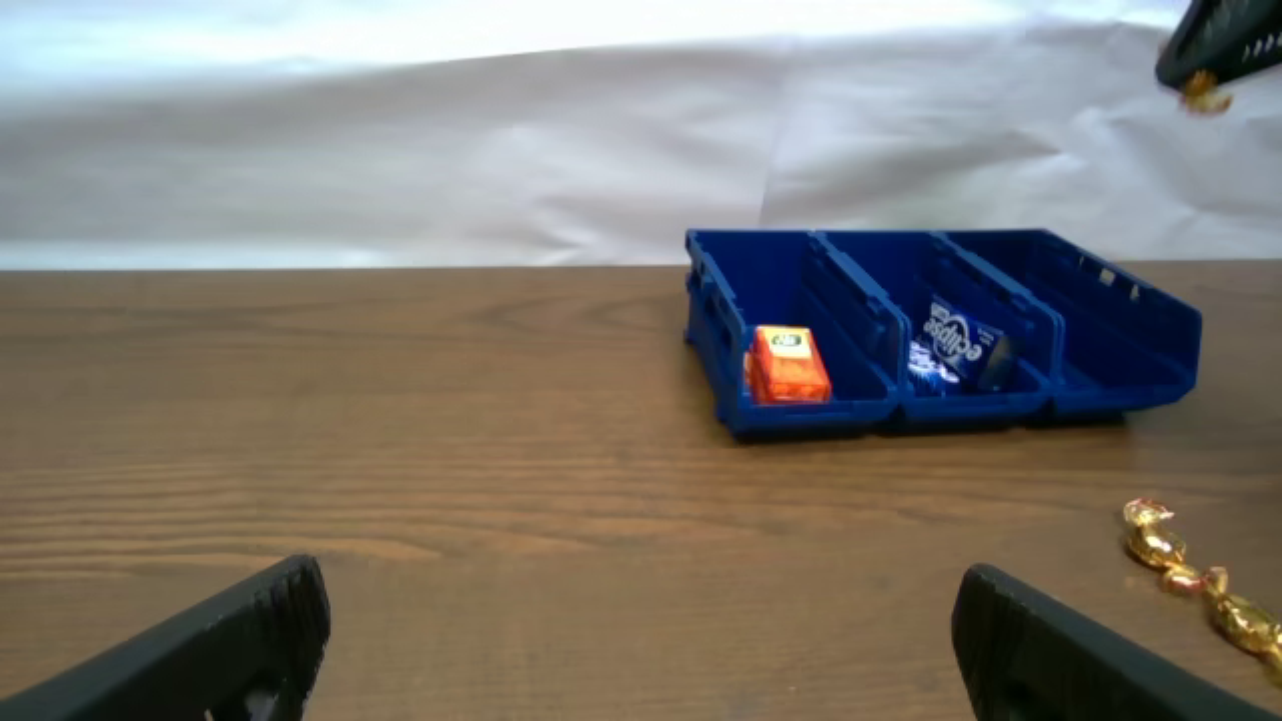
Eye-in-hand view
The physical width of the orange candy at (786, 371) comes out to 1.8 in.
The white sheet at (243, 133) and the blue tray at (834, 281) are 18.8 in apart.
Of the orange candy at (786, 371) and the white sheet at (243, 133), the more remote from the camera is the white sheet.
